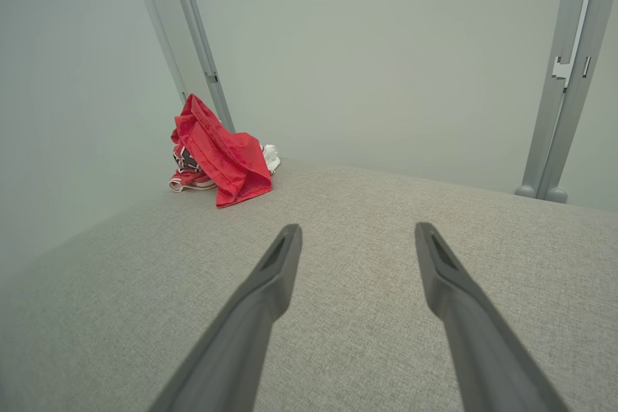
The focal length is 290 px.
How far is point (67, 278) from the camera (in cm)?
30.0
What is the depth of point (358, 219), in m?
0.325
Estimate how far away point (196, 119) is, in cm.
40.0
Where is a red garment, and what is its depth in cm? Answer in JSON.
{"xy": [227, 153], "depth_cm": 39.0}
